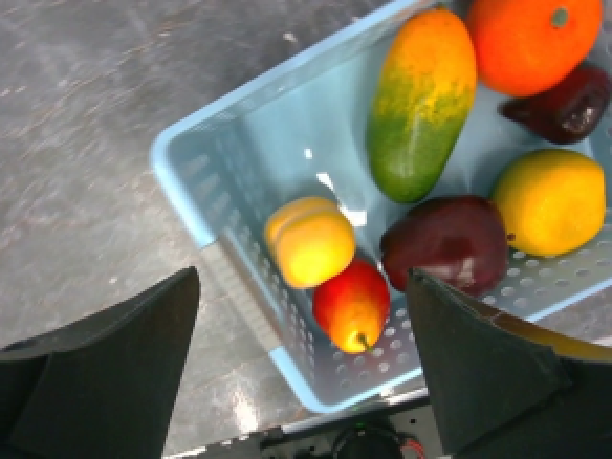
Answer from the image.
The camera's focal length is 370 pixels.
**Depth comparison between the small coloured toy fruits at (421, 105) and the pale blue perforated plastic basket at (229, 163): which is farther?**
The pale blue perforated plastic basket lies farther out.

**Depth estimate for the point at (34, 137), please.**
That's 10.5 inches.

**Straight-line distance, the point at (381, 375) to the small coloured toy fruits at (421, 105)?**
Roughly 7.0 inches.

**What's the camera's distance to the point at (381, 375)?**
I'd say 10.1 inches.

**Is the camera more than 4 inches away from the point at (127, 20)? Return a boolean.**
True

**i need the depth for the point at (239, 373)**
The point at (239, 373) sits about 13.3 inches away.

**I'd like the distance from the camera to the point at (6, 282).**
Estimated at 11.8 inches.

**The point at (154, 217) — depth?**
It's about 11.4 inches away.

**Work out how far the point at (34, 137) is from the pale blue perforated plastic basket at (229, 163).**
Approximately 5.5 inches.

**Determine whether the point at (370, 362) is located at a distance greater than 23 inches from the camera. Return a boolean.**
False

